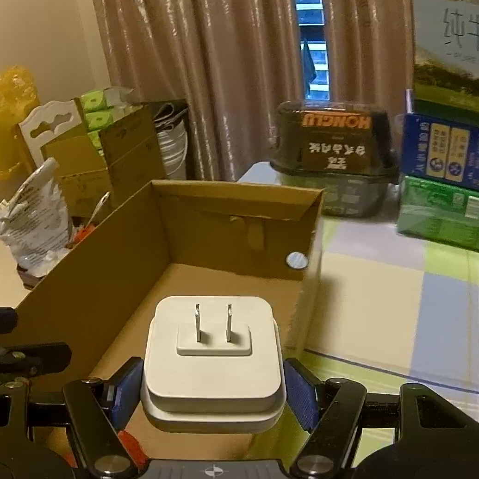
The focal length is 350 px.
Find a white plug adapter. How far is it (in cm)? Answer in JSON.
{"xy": [213, 357], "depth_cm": 12.8}
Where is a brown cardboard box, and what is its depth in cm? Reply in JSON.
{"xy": [179, 238], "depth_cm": 45.2}
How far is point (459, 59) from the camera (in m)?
0.273
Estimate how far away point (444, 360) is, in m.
0.302
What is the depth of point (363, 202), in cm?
48.9
